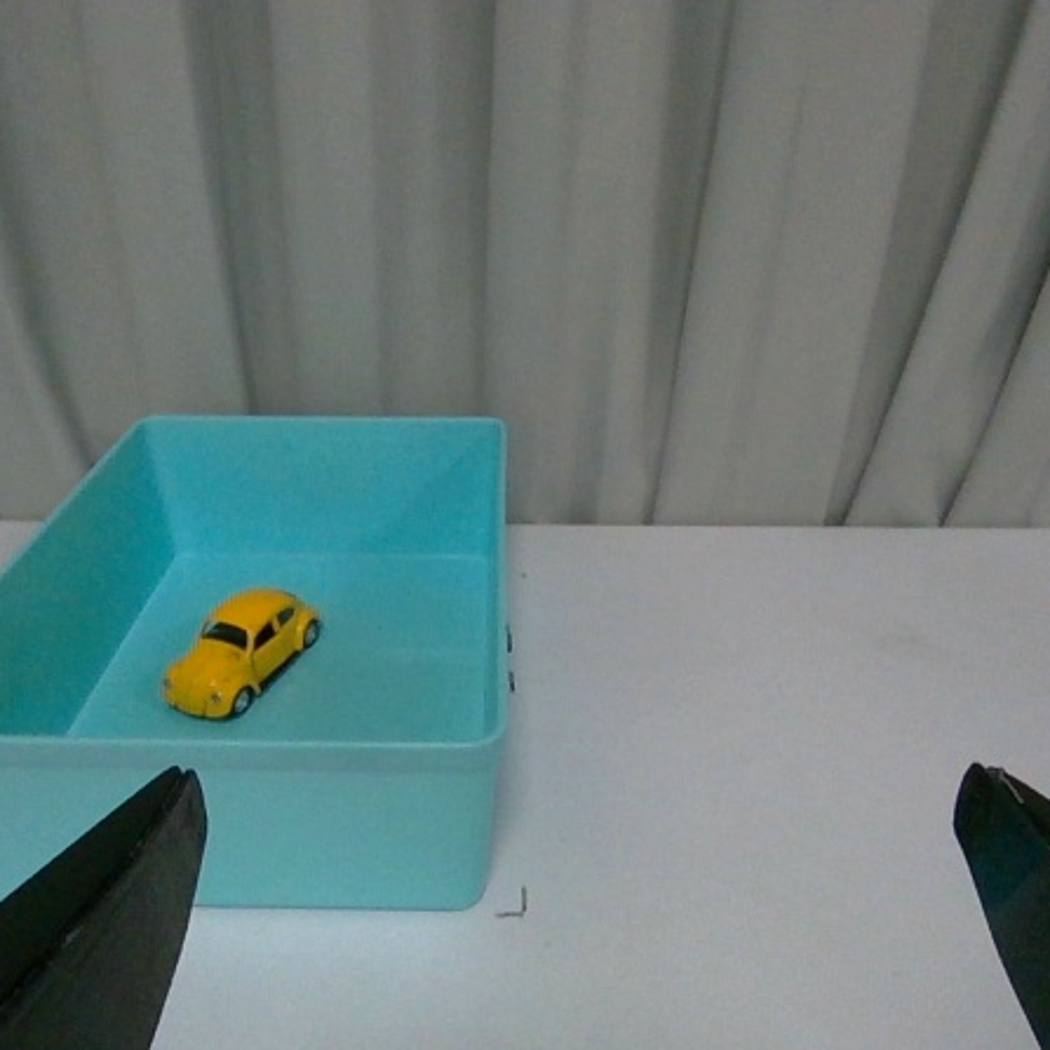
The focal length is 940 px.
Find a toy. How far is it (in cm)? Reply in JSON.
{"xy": [261, 628], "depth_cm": 49.8}
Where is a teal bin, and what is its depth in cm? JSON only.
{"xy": [78, 715], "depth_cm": 49.8}
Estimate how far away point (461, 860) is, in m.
0.378
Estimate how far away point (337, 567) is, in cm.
63.8
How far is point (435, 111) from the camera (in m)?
0.531
